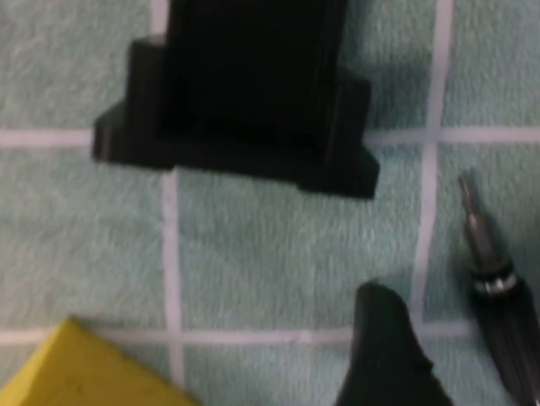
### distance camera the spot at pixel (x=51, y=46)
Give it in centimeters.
10.6

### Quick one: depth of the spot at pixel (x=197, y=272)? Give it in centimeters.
12.0

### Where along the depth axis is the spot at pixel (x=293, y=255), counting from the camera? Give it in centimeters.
12.0

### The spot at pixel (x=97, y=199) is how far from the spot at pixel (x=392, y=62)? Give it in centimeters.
6.0

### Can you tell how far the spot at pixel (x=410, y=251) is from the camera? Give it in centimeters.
12.0

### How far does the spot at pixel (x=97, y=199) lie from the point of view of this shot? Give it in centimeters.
11.6

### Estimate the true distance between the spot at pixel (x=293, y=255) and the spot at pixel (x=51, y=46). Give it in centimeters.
5.7

